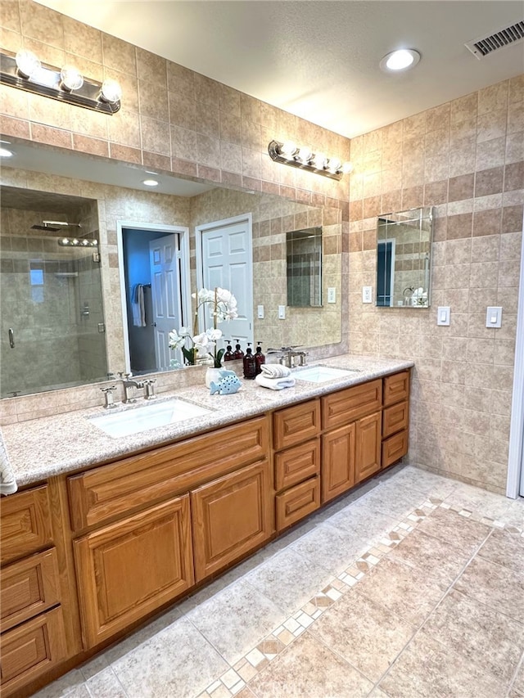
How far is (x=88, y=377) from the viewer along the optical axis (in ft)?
6.07

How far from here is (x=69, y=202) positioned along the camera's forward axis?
173 cm

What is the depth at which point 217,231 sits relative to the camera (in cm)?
229

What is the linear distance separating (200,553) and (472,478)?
77.7 inches

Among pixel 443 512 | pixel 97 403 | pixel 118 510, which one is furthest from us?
pixel 443 512

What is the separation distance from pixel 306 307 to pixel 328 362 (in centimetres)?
44

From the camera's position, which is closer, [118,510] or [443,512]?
[118,510]

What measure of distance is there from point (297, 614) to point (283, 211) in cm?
230

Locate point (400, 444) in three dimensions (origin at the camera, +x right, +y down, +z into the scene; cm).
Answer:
(103, 71, 289)

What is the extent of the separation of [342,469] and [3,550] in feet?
5.81

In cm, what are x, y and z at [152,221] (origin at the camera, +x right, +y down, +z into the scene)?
(-57, -67, 202)

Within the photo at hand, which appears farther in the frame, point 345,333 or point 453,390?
point 345,333

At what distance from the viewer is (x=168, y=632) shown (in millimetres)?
1571

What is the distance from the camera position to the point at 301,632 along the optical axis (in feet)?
5.12

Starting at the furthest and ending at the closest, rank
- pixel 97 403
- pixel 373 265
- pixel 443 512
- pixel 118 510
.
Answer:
pixel 373 265
pixel 443 512
pixel 97 403
pixel 118 510

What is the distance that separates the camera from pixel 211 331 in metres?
2.24

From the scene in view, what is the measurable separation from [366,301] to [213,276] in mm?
1368

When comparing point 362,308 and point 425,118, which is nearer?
point 425,118

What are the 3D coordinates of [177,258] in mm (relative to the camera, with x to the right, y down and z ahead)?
(-464, -497, 2121)

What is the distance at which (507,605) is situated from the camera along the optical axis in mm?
1666

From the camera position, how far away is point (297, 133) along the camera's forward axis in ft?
8.62

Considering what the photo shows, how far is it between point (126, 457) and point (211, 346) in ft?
3.22

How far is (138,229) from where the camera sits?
77.2 inches
